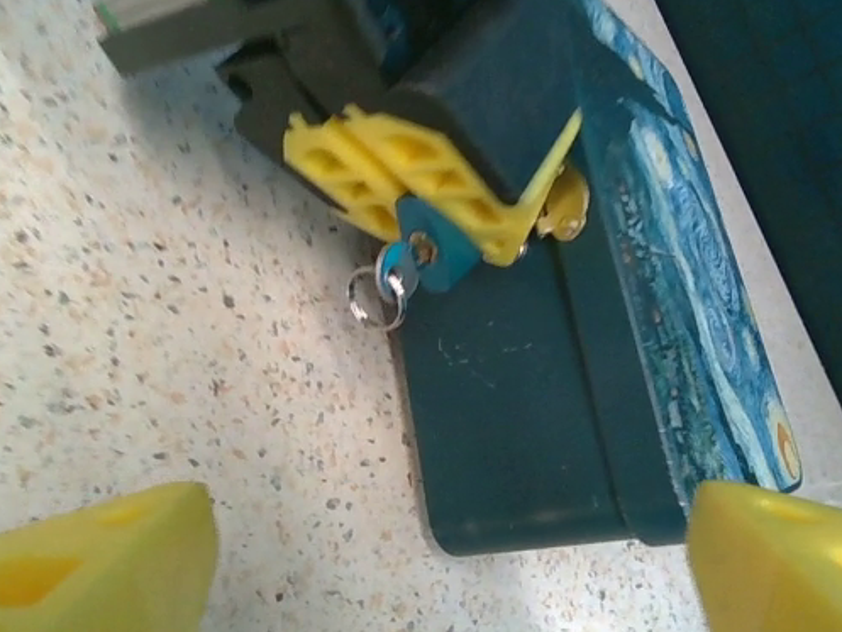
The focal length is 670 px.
The Starry-Night tin at (575, 365) would linger in the frame longest under a pan in which direction, left or right?
[A] right
[B] left
-> A
Would the Starry-Night tin at (575, 365) appear on the left or right if this photo were shown unmirrored?
[A] left
[B] right
-> B
